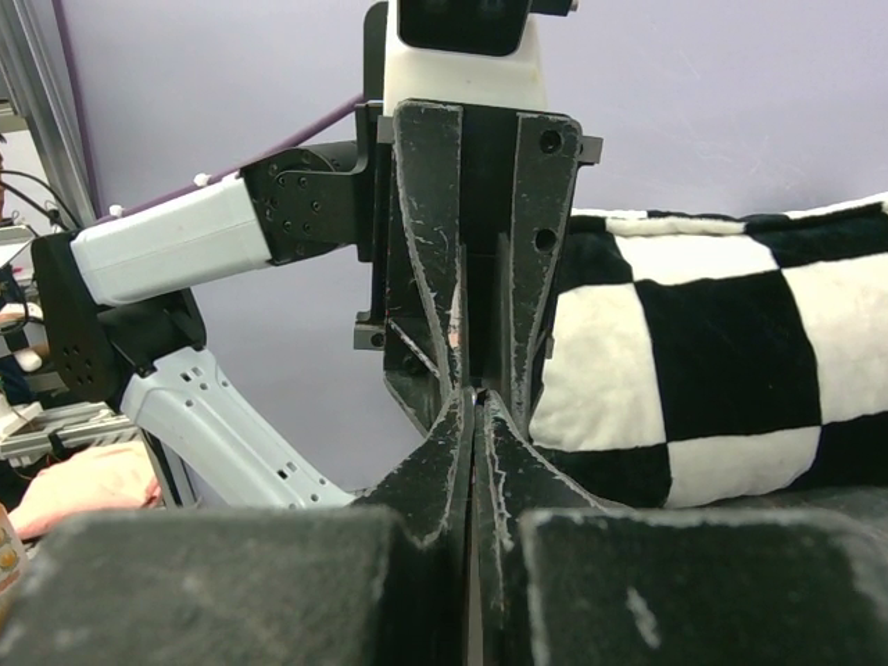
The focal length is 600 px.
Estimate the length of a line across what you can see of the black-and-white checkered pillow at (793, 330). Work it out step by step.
Real size ≈ 28.4 cm
Endpoints: (780, 215), (812, 486)
Size in the image = √((812 - 780)² + (486 - 215)²) = 273 px
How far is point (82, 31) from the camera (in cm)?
59.8
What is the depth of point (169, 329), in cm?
44.7
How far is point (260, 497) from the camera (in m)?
0.43
